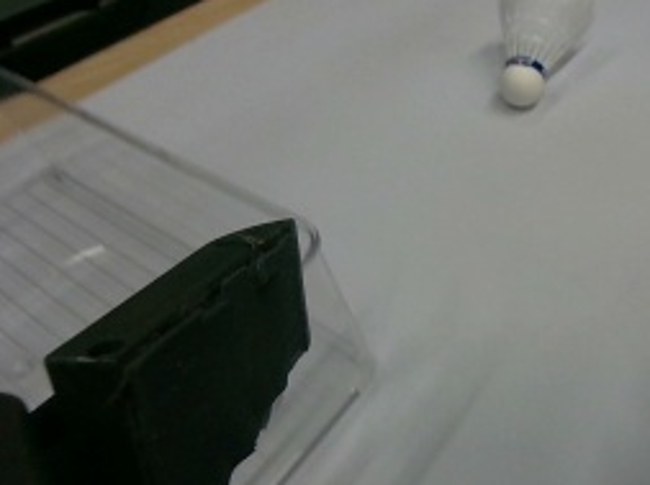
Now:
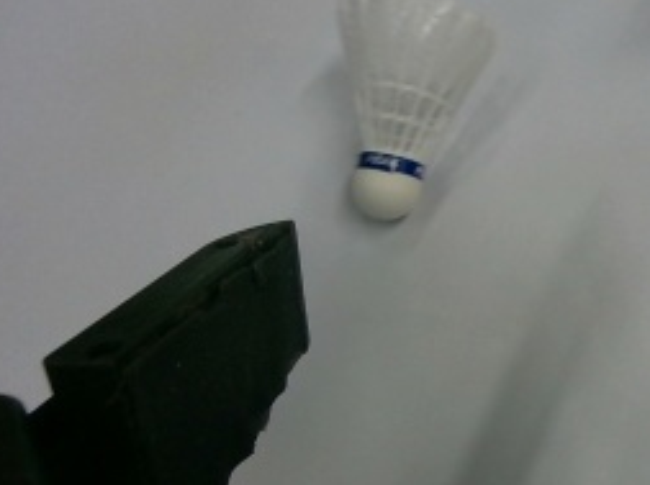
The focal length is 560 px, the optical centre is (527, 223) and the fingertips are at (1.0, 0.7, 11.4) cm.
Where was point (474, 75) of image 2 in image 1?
[581, 26]
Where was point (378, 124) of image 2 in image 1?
[520, 43]
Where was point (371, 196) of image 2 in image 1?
[512, 86]
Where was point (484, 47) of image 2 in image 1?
[588, 7]
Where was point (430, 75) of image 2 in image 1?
[554, 14]
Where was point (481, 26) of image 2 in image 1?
out of view
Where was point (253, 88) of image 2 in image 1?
[438, 55]
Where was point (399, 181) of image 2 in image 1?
[532, 76]
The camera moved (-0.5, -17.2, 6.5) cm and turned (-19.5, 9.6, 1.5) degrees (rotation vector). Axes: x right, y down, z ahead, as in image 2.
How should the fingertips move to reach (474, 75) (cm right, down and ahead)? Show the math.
Match in image 1: (581, 26)
Lens distortion: small
Without the rotation = (581, 26) rotated by (19.5, -9.6, -1.5) degrees = (478, -229)
Parallax in y = -229 - 75 = -304 px
Pixels from centre = -229 - 223 = -452 px
Depth = (focal length * move down - pixels from centre * move ahead) / parallax = (560 * (-17.2) - (-452) * 6.5) / (-304) = (-9632 - (-2938)) / (-304) = -6694 / (-304) = 22.0 cm
Right of the camera = (x - centre x) * depth / focal length = (474 - 527) * 22.0 / 560 = -2.1 cm
Down from the camera = (y - centre y) * depth / focal length = (75 - 223) * 22.0 / 560 = -5.8 cm
From the fingertips = (right, down, depth) - fingertips = (-2.1, -5.8, 22.0) - (1.0, 0.7, 11.4) = (-3.1, -6.5, 10.6) cm
Would closing now pinch that exact spot? no
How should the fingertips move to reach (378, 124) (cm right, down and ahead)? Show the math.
Match in image 1: (520, 43)
Lens distortion: small
Without the rotation = (520, 43) rotated by (19.5, -9.6, -1.5) degrees = (404, -209)
Parallax in y = -209 - 124 = -333 px
Pixels from centre = -209 - 223 = -432 px
Depth = (focal length * move down - pixels from centre * move ahead) / parallax = (560 * (-17.2) - (-432) * 6.5) / (-333) = (-9632 - (-2808)) / (-333) = -6824 / (-333) = 20.5 cm
Right of the camera = (x - centre x) * depth / focal length = (378 - 527) * 20.5 / 560 = -5.5 cm
Down from the camera = (y - centre y) * depth / focal length = (124 - 223) * 20.5 / 560 = -3.6 cm
From the fingertips = (right, down, depth) - fingertips = (-5.5, -3.6, 20.5) - (1.0, 0.7, 11.4) = (-6.5, -4.3, 9.1) cm
Would closing now pinch that exact spot? no
